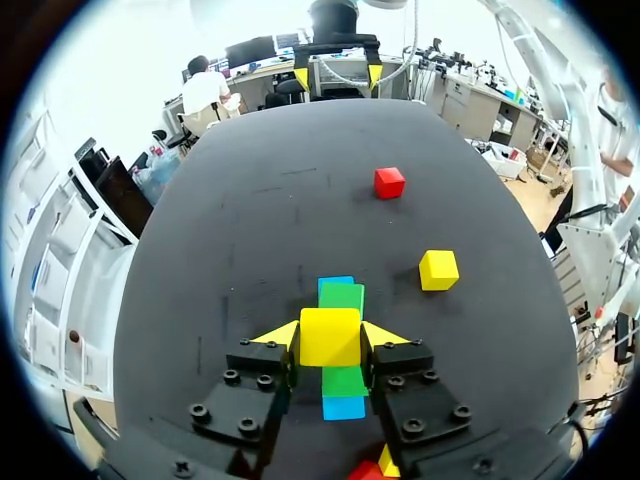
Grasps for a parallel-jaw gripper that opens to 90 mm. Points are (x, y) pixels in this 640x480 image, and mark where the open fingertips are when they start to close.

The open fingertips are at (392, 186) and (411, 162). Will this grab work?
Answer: No

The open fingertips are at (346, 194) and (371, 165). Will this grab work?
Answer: No

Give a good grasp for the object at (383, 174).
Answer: [[360, 188], [411, 183]]

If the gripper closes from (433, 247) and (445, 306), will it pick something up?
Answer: Yes

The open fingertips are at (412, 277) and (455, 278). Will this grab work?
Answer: Yes

